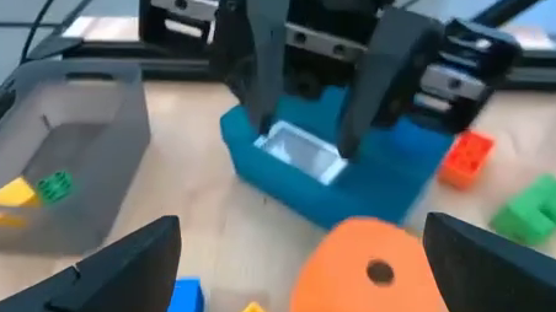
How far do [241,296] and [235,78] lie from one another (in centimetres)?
19.4

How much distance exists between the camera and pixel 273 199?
38.5 cm

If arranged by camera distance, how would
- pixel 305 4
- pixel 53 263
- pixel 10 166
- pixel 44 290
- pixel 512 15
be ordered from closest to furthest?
pixel 44 290, pixel 305 4, pixel 53 263, pixel 10 166, pixel 512 15

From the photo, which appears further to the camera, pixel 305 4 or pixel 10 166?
pixel 10 166

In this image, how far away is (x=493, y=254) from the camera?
0.080 metres

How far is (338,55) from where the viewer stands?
203 mm

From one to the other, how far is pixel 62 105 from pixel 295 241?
1.042 feet

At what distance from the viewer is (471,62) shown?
0.673 ft

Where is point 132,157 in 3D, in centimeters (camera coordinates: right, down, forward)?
(-14.8, 0.2, 39.7)

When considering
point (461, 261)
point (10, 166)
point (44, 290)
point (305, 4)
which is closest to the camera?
point (44, 290)

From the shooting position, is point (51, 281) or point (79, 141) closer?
point (51, 281)

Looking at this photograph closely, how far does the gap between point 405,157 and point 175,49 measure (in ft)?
0.883

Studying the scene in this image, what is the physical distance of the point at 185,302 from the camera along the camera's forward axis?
11.00 inches

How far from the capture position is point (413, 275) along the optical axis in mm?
240

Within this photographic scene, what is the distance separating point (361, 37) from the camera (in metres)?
0.201

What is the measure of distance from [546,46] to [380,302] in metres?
0.498

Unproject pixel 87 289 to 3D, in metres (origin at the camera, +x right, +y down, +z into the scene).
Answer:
(-0.032, 0.022, 0.064)

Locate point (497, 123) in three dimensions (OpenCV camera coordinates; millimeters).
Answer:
(249, -37, 461)

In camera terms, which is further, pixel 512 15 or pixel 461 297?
pixel 512 15

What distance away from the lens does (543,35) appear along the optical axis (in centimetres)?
57.6

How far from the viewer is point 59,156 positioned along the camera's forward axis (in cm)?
43.0

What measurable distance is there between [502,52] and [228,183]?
0.271 meters

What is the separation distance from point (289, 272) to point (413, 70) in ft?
0.667
